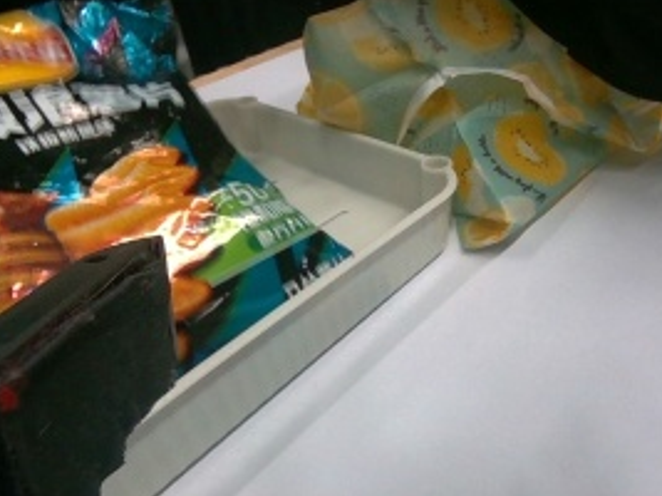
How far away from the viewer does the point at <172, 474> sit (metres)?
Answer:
Relative to the camera, the point at <172, 474> sits at a depth of 0.198 metres.
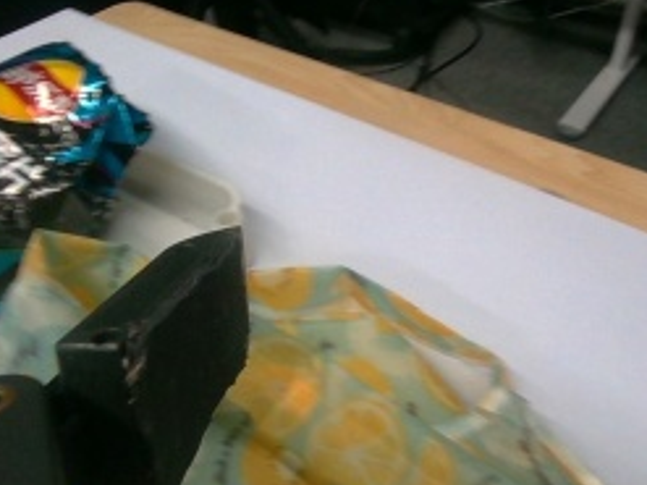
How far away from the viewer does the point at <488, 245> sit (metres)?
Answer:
Relative to the camera, the point at <488, 245> sits at a depth of 0.359 metres.
